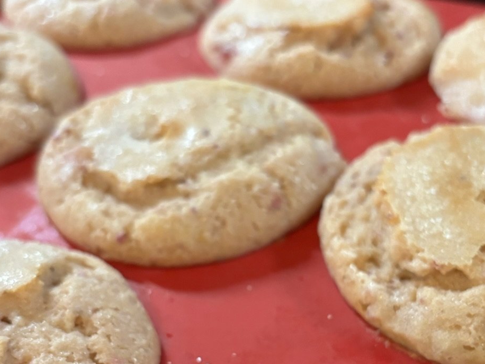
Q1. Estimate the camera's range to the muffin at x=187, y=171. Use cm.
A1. roughly 24.0 cm

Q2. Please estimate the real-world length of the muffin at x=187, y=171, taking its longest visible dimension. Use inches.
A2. roughly 2.8 in

